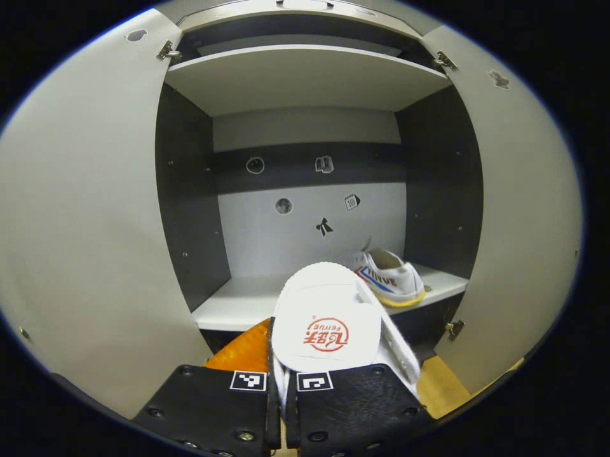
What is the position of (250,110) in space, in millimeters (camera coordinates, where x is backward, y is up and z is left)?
(-414, 336, 130)

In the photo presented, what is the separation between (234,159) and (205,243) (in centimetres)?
23.8

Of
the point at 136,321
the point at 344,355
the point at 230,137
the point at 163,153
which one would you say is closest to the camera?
the point at 344,355

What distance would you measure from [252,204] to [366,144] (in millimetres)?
343

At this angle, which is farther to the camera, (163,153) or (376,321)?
(163,153)

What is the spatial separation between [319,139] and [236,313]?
463mm

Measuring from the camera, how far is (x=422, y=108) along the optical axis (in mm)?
329

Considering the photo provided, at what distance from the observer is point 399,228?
0.535 metres

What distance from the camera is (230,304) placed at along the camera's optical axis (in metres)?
0.318

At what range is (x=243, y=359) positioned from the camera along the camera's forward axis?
0.268ft

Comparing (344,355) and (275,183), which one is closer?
(344,355)

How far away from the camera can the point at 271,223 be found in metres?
0.494

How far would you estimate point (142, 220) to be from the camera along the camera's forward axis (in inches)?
6.57

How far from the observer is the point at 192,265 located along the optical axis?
11.65 inches

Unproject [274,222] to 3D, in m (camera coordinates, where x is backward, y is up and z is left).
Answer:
(-0.494, 0.017, 0.074)

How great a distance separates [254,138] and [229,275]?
40.5 cm

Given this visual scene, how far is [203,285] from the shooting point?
0.328 m

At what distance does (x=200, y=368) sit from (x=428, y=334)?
489 mm

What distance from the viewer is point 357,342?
0.090m

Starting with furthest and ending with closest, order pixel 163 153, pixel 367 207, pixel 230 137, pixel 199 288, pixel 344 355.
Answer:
pixel 367 207
pixel 230 137
pixel 199 288
pixel 163 153
pixel 344 355

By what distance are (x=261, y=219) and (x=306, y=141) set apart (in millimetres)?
245

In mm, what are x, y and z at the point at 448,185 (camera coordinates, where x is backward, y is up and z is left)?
(-327, 100, -292)

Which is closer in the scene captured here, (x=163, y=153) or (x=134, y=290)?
(x=134, y=290)
